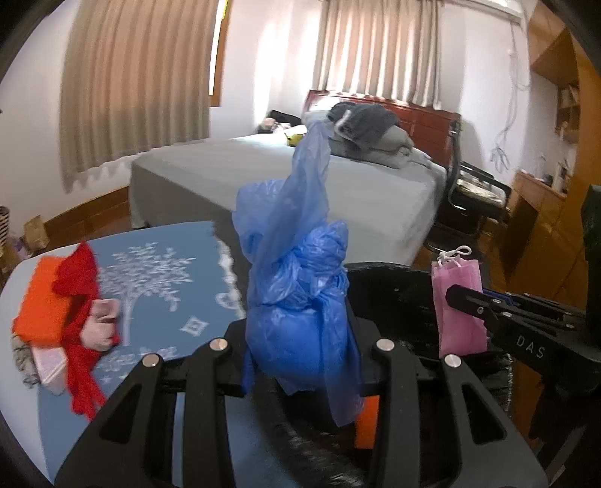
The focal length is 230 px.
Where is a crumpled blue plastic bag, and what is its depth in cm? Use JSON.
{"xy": [300, 300], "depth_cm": 8.4}
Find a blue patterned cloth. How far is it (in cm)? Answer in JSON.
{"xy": [161, 284], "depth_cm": 28.7}
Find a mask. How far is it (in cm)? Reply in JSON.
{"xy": [458, 330], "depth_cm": 14.0}
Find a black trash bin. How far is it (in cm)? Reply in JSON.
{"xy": [393, 297], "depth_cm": 34.5}
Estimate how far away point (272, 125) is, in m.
2.55
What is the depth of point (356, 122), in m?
1.22
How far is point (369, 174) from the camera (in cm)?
107.1
